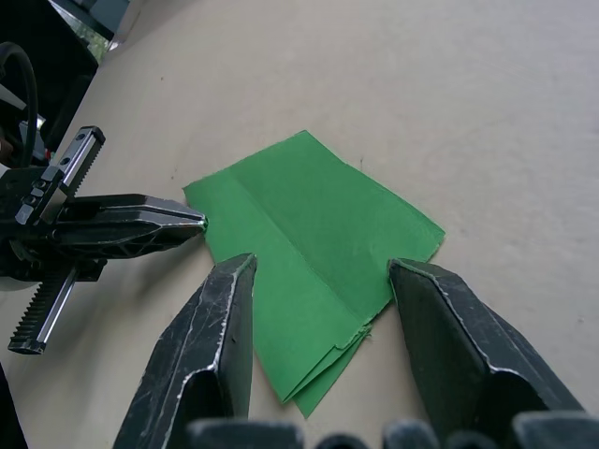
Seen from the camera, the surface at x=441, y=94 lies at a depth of 0.126 m.
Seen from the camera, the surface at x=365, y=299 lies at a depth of 0.108 m.
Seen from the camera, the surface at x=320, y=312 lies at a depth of 0.115 m.
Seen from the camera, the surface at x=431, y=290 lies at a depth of 0.076 m.
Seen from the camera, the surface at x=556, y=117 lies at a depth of 0.099 m.
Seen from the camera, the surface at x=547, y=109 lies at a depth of 0.102 m.
